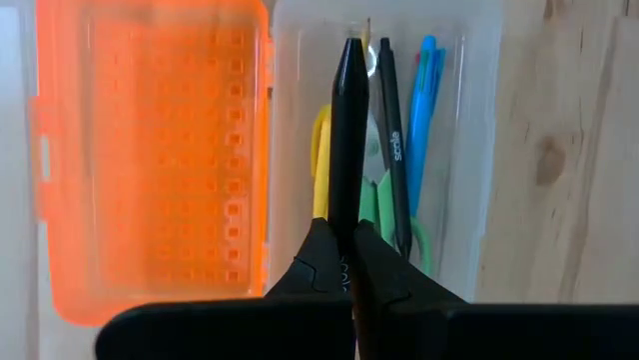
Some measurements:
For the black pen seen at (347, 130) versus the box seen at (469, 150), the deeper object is the box.
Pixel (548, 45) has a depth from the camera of 22 cm.
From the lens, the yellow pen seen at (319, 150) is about 22 cm away.
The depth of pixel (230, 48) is 22 cm.
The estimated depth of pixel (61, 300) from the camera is 20 cm.
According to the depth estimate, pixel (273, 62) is 20 cm from the camera.
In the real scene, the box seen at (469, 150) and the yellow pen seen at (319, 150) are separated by 11 cm, point to point.
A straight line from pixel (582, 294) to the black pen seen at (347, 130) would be 26 cm long.
